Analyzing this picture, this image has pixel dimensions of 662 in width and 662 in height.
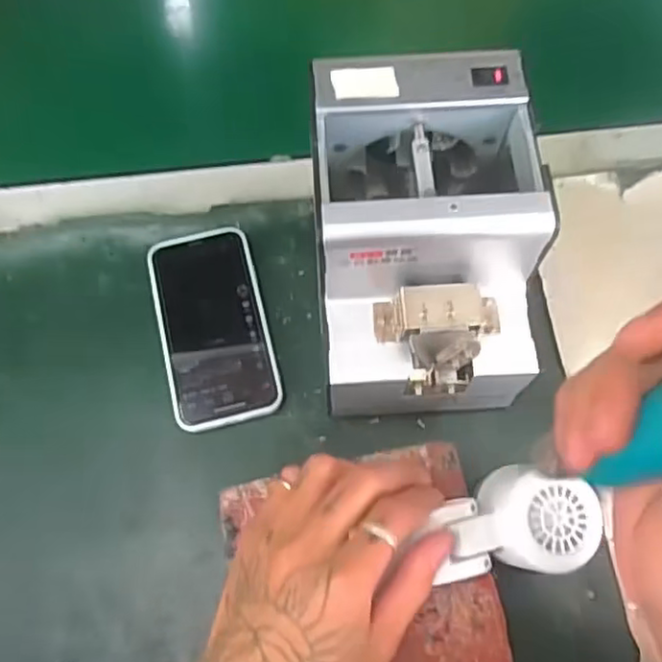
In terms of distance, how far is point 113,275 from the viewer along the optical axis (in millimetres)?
494

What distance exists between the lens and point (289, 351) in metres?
0.468

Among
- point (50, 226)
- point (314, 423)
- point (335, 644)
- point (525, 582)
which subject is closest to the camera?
point (335, 644)

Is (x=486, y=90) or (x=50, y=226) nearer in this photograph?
(x=486, y=90)

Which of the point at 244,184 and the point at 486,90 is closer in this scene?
the point at 486,90

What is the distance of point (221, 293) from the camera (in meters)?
0.476

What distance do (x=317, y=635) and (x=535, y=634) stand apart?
0.164 meters

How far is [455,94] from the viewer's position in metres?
0.374

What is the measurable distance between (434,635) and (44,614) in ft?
0.781

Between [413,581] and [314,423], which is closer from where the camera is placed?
[413,581]

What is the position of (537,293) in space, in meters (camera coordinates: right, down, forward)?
(0.151, -0.028, 0.481)

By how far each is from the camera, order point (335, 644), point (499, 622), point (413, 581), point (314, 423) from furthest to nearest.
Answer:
point (314, 423) → point (499, 622) → point (413, 581) → point (335, 644)

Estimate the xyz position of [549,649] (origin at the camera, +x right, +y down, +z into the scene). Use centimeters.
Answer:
(12.9, 18.8, 38.9)

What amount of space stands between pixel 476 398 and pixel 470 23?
1.760 feet

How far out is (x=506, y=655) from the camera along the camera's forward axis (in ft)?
1.172

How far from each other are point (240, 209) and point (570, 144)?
273 mm

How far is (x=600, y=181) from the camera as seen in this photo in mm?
516

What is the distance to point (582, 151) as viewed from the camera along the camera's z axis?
53.3 cm

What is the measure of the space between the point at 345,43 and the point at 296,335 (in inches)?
16.32

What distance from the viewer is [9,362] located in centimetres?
47.0

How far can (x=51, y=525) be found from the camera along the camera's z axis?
429 mm

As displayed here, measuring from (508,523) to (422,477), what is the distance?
0.053 metres

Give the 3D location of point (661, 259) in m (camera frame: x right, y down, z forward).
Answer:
(0.258, -0.056, 0.512)
